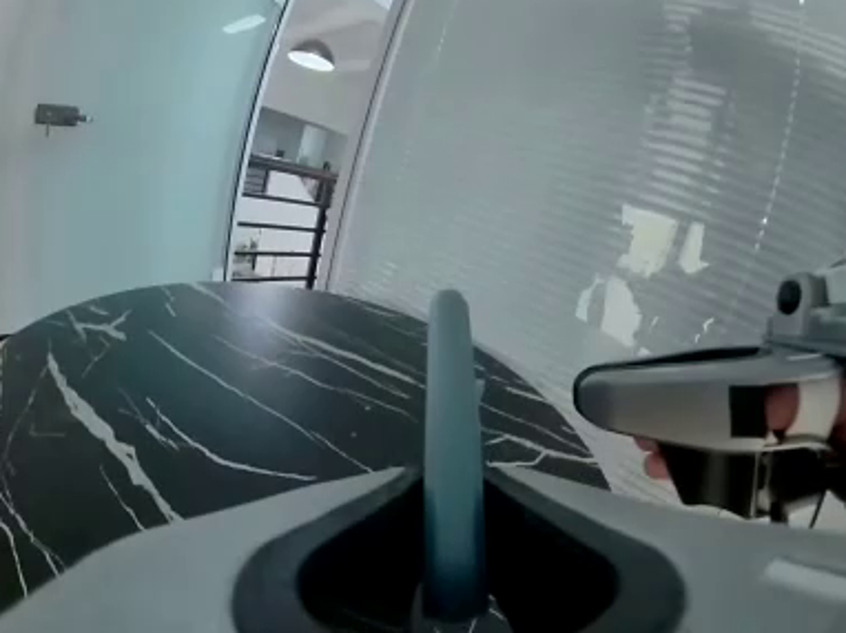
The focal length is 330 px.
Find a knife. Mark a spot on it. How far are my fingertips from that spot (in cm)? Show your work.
Where the fingertips would meet: at (477, 465), depth ≈ 11.0 cm
Knife: at (450, 414), depth ≈ 10.5 cm
Forward = object depth - fingertip depth = 10.5 - 11.0 = -0.5 cm
Right of the fingertips ≈ -0.9 cm
Down from the fingertips ≈ -2.0 cm
Total distance = sqrt(forward^2 + right^2 + down^2) = sqrt((-0.5)^2 + (-0.9)^2 + (-2.0)^2) = 2.2 cm
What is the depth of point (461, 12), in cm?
65.3
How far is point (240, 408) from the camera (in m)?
0.322
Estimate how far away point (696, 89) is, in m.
0.429
